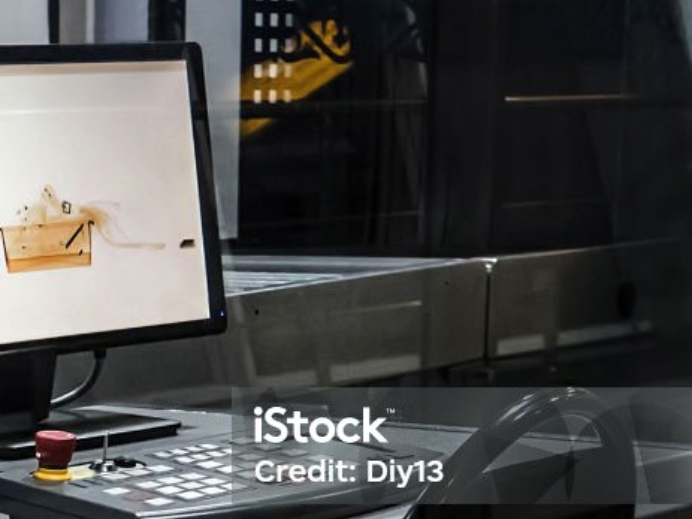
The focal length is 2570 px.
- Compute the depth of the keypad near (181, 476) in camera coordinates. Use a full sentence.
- The range from the camera to the keypad near (181, 476) is 3.023 meters.
